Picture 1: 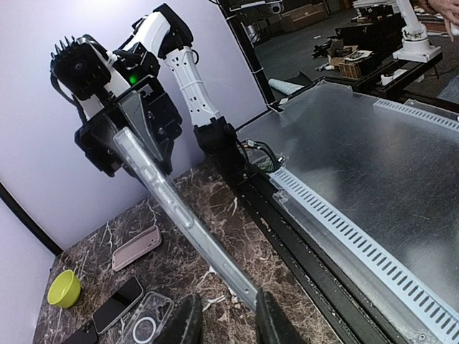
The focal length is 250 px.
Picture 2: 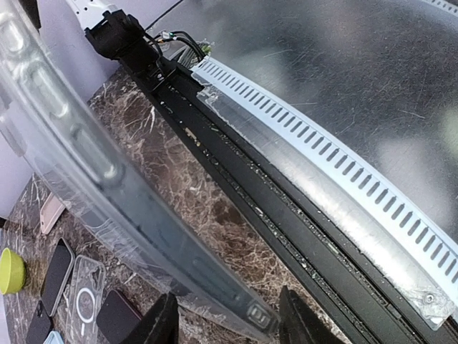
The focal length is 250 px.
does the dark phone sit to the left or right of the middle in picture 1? Left
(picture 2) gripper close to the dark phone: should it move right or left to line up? Left
